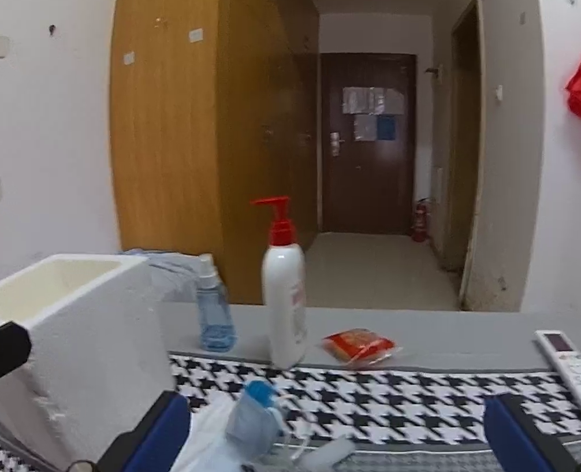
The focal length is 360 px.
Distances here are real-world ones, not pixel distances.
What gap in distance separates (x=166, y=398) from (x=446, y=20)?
337.8 centimetres

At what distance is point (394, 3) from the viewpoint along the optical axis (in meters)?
2.97

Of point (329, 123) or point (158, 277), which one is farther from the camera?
point (329, 123)

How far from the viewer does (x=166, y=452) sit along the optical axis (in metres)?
0.08

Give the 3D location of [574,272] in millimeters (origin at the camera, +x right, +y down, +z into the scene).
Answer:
(1126, 102, 1075)

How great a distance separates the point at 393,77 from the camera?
3.42m

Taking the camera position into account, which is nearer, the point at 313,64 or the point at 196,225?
the point at 196,225

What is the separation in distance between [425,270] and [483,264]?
103.5 cm

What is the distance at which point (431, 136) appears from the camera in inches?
137.13

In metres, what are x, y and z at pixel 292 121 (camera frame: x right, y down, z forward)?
(-0.002, -0.898, 2.663)

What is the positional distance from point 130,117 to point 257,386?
158.5 cm

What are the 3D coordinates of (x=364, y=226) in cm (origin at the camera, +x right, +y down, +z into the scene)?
(81.4, -11.0, 389.2)

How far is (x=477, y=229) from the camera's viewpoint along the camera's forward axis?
1.86 metres

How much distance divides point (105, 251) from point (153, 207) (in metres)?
0.32

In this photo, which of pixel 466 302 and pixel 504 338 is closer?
pixel 504 338

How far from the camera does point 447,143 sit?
104.73 inches

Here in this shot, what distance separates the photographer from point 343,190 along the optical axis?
3.85 metres

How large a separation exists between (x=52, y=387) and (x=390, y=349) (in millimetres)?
362

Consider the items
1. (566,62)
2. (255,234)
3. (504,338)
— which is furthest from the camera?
(255,234)

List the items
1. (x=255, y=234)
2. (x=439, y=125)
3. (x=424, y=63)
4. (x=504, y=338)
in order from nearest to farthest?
(x=504, y=338)
(x=255, y=234)
(x=439, y=125)
(x=424, y=63)

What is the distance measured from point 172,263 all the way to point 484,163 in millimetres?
1686

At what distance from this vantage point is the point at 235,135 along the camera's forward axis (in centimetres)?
161.5

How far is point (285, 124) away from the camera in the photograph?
246.7 centimetres
